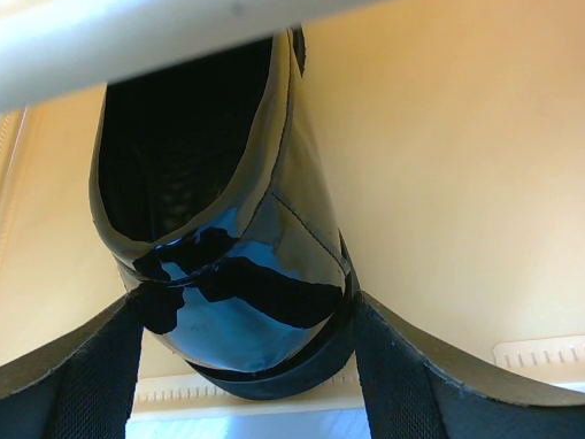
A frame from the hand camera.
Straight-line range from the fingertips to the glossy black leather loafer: 25 mm.
